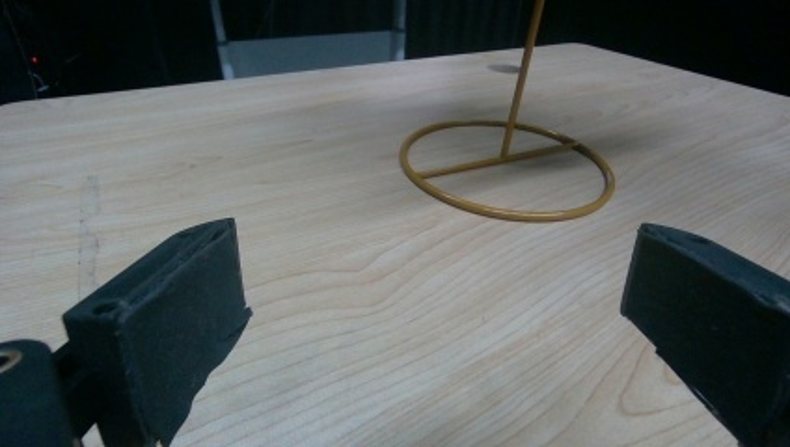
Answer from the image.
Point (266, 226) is 0 millimeters above the tabletop.
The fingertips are 69 millimeters off the tabletop.
